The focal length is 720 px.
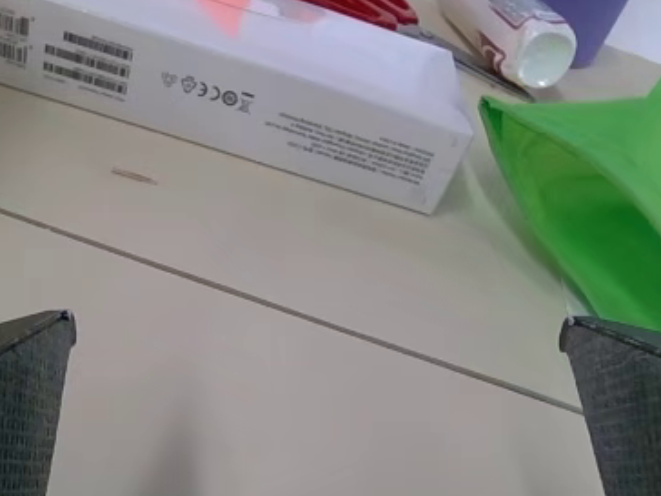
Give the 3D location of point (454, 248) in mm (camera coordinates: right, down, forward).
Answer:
(44, 0, 263)

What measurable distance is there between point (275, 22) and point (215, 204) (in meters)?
0.09

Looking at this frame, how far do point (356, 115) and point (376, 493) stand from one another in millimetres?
140

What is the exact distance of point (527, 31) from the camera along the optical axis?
0.39 m

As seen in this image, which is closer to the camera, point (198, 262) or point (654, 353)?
point (654, 353)

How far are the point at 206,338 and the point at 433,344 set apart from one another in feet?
0.23

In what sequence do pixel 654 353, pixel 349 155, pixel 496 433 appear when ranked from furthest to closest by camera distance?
pixel 349 155
pixel 496 433
pixel 654 353

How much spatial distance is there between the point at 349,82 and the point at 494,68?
18.6 cm

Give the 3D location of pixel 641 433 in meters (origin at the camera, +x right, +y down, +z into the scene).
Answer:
(0.036, 0.021, 0.085)

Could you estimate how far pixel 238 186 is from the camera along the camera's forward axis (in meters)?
0.25

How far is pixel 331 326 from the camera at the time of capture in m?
0.20

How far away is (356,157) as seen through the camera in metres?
0.26

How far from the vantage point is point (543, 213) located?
275 millimetres

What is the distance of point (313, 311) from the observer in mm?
204

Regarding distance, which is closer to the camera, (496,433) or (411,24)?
(496,433)

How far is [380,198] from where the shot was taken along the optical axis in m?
0.27

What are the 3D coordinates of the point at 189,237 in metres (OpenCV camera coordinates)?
(-0.043, -0.003, 0.215)

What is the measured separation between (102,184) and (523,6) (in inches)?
11.08

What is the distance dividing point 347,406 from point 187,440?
0.145 ft

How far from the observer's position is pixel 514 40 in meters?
0.40

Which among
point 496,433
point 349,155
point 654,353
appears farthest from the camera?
point 349,155

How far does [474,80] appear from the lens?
40.8 cm

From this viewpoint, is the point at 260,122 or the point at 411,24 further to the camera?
the point at 411,24
